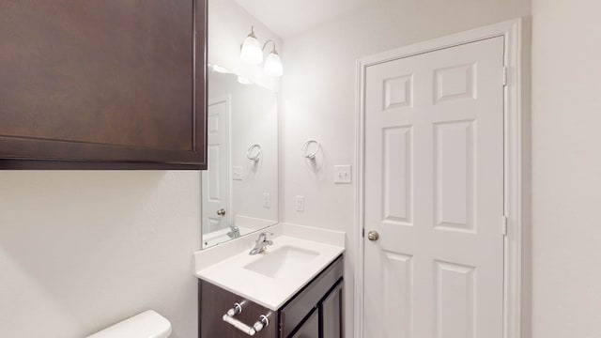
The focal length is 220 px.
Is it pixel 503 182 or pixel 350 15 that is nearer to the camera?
pixel 503 182

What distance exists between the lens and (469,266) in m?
1.19

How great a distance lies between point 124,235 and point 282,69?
140 cm

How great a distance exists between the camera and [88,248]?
2.62 feet

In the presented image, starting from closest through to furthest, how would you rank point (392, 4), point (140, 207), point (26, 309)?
point (26, 309) → point (140, 207) → point (392, 4)

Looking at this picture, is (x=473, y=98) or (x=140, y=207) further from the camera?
(x=473, y=98)

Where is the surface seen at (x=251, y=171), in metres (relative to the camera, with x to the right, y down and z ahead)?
(-0.34, 0.02, 1.54)

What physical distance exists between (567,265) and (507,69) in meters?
0.98

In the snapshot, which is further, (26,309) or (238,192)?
(238,192)

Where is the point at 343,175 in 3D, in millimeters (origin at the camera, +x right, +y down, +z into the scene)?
(294, 42, 1544)

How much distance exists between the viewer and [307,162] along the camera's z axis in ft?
5.55

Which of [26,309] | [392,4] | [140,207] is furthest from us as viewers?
[392,4]

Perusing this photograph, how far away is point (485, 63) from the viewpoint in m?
1.15

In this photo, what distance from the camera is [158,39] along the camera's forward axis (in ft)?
2.31

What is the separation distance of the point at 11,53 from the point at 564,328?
1.40m

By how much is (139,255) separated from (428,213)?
145cm

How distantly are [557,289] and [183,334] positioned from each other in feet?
4.72

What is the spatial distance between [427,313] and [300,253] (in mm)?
812

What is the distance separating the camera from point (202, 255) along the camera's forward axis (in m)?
1.18

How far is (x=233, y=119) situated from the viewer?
4.64 feet

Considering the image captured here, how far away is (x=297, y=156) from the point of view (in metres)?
1.74

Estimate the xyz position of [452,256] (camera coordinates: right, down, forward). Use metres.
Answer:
(0.82, 0.48, 1.22)

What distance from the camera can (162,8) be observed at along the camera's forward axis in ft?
2.34
